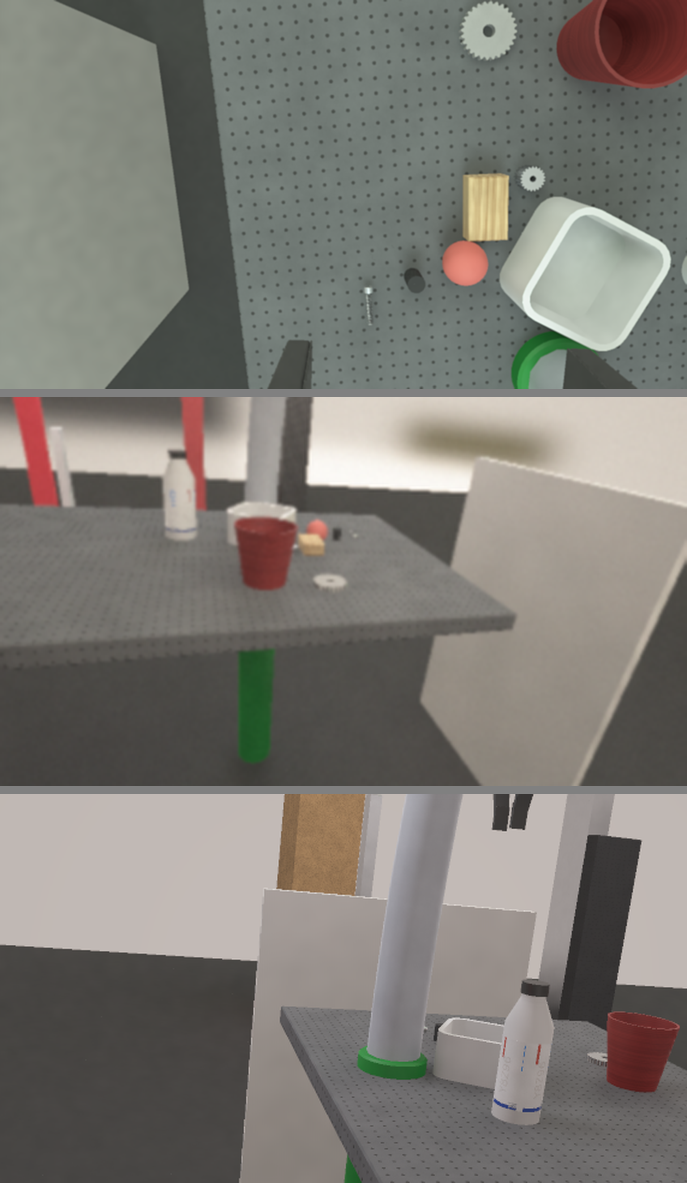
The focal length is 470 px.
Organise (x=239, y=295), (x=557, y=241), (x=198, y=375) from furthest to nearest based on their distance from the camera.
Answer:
(x=198, y=375) > (x=239, y=295) > (x=557, y=241)

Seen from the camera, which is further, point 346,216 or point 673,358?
point 673,358

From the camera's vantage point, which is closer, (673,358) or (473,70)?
(473,70)

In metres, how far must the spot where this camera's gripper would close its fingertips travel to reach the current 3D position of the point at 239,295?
0.361

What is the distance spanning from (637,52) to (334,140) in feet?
0.938

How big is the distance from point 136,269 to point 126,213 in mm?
111

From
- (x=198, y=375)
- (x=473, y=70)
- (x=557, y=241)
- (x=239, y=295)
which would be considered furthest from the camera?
(x=198, y=375)

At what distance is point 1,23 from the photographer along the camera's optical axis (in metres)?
0.569

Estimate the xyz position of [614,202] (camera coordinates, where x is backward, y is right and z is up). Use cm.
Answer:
(-46.8, 27.2, -0.8)

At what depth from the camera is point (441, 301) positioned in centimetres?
48.0

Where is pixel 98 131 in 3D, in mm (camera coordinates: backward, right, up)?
(-784, -412, 107)

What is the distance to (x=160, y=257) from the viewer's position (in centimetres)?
100.9

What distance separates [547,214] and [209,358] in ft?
3.345

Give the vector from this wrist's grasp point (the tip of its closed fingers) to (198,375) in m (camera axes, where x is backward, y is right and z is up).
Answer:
(-1.071, -0.406, -0.412)

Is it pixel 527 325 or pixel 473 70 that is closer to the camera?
pixel 473 70

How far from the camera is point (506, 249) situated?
18.60 inches

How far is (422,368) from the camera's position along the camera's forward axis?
491 millimetres

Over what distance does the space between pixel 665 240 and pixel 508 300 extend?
16.9cm

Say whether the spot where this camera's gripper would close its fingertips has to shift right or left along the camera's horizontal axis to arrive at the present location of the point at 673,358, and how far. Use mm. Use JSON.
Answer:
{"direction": "right", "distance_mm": 323}

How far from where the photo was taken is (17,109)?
0.586 metres

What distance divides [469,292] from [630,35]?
285mm

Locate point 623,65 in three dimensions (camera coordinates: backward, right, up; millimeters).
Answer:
(-429, 258, 118)

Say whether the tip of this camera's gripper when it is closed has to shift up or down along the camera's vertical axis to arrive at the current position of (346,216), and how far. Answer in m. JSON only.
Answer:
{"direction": "up", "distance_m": 0.034}

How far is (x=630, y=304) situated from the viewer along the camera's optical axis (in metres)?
0.432

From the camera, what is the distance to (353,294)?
47.6 cm

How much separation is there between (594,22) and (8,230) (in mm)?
644

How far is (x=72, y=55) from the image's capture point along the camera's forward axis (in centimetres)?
72.3
